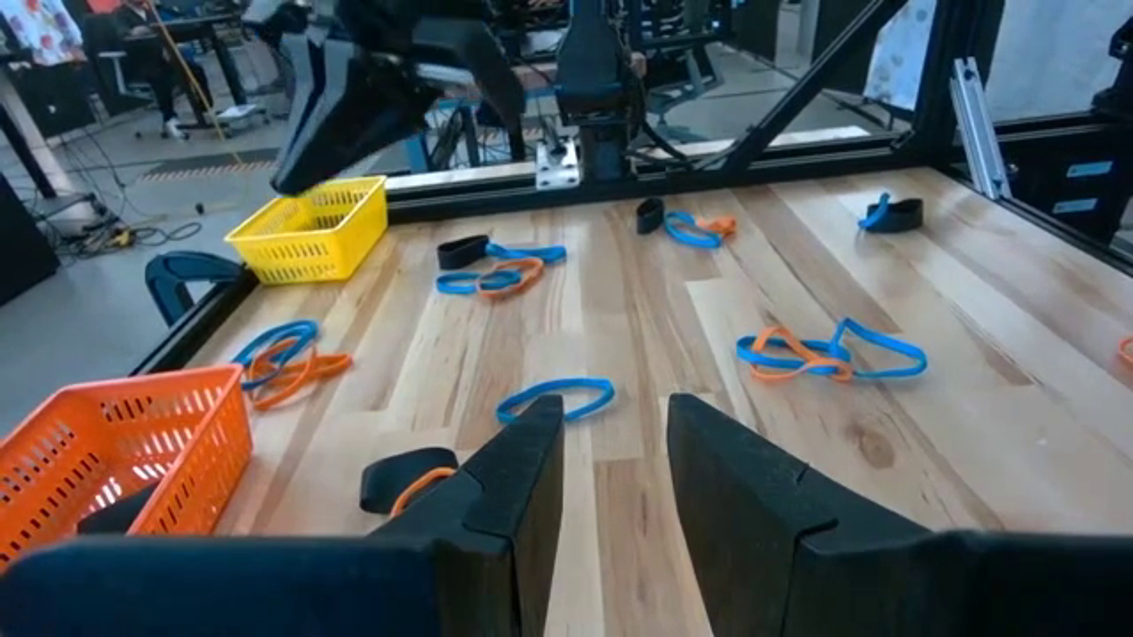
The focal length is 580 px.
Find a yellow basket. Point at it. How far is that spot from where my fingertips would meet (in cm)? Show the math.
Where the fingertips would meet: at (623, 423), depth: about 11.0 cm
Yellow basket: at (305, 241), depth: about 52.6 cm
Ahead = object depth - fingertip depth = 52.6 - 11.0 = 41.6 cm
Right of the fingertips: about -25.4 cm
Down from the fingertips: about -9.4 cm
Total distance = sqrt(ahead^2 + right^2 + down^2) = sqrt(41.6^2 + (-25.4)^2 + (-9.4)^2) = 49.6 cm
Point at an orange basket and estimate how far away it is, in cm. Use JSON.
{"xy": [119, 434], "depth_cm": 35.1}
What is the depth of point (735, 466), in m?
0.075
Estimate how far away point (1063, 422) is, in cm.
30.9
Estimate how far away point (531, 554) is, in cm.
6.8
